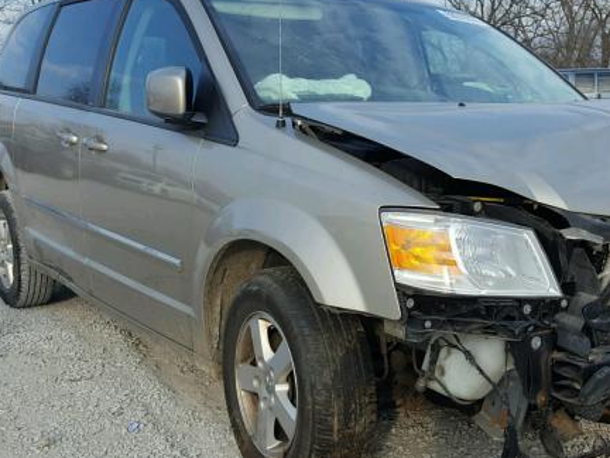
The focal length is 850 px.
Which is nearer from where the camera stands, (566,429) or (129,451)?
(566,429)

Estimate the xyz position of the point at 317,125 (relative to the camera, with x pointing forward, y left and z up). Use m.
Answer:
(2.87, -0.04, 0.35)

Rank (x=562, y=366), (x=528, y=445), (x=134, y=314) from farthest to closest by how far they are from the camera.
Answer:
1. (x=134, y=314)
2. (x=528, y=445)
3. (x=562, y=366)

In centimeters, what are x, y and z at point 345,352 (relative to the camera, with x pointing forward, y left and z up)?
(271, -13, -39)

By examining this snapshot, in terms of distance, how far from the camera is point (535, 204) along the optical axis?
8.50 ft

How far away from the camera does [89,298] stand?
14.4 feet

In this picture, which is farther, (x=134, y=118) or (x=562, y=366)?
(x=134, y=118)

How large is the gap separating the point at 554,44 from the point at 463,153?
218ft

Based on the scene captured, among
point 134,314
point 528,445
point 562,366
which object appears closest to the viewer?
point 562,366

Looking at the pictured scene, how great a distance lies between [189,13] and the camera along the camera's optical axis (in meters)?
3.53

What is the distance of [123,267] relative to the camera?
3866mm

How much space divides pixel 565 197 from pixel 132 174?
6.32 feet

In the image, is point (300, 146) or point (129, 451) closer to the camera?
point (300, 146)

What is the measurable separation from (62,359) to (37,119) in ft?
4.27

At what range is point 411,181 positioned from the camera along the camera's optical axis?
105 inches

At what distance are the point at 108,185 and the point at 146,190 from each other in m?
0.38

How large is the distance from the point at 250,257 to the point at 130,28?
1477 mm

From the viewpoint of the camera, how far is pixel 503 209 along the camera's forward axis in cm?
256

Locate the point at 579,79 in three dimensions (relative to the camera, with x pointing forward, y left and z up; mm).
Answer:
(20260, -6616, 3593)

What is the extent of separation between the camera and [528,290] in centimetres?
245

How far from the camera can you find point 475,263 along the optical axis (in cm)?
247

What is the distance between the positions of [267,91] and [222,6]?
573 millimetres

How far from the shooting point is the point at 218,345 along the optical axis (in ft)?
11.1
